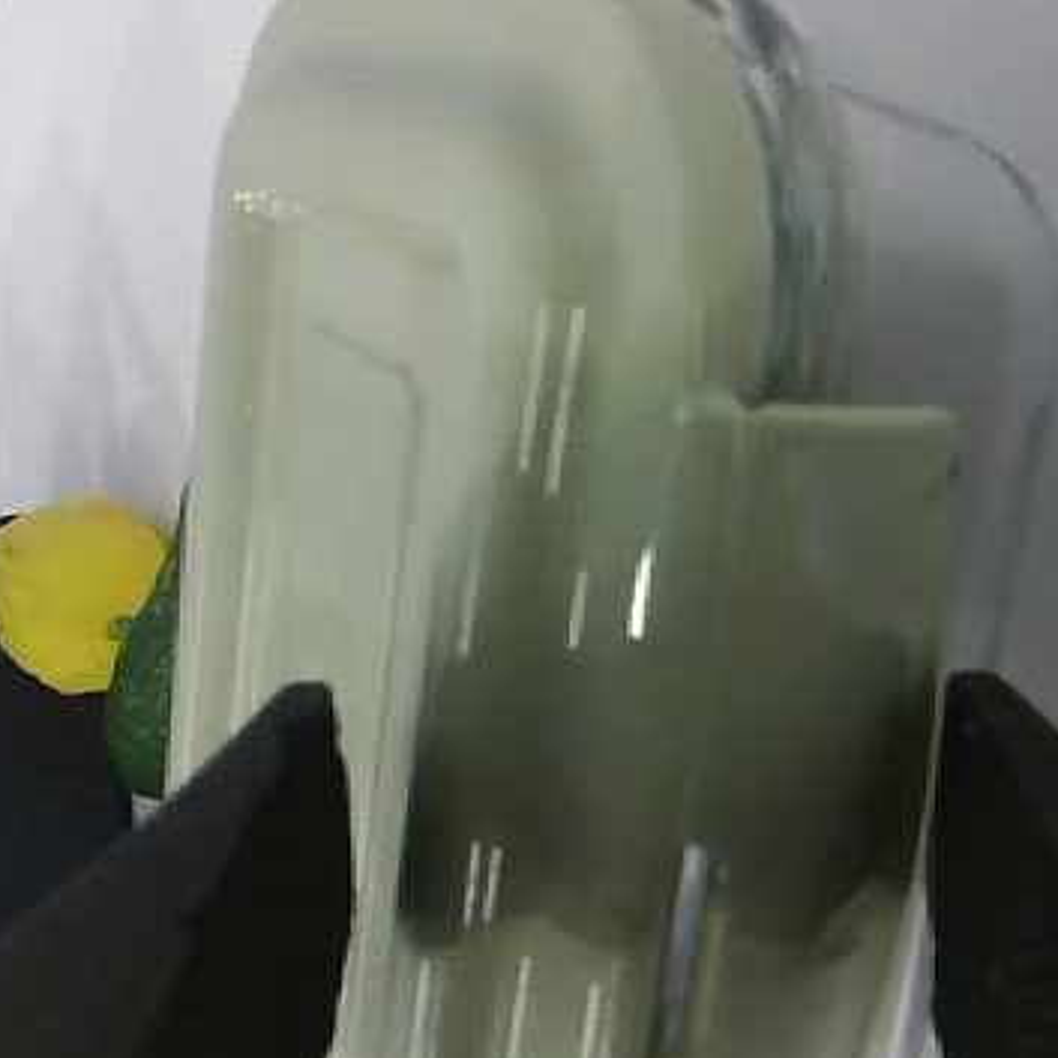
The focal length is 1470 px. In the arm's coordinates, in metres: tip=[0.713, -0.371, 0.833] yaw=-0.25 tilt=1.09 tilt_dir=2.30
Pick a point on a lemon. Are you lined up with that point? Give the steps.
Lemon: at (70, 591)
Going straight down, the gripper lands at: (627, 779)
Error right in the image ≈ -0.290 m
Error up in the image ≈ 0.019 m
Image right, in the arm's axes = (cos(yaw), sin(yaw)) = (cos(-0.25), sin(-0.25)) = (0.969, -0.247)
Image up, in the arm's axes = (-sin(yaw), cos(yaw)) = (0.247, 0.969)
Move = error right × image right + error up × image up = -0.290 × (0.969, -0.247) + 0.019 × (0.247, 0.969) = (-0.276, 0.090) m
Goal = tip + move = (0.713, -0.371) + (-0.276, 0.090) = (0.437, -0.281) m
Distance to move = √((-0.276)² + 0.090²) = 0.290 m
Lined up (within 0.02 m)? 0.290 ≥ 0.02, so no
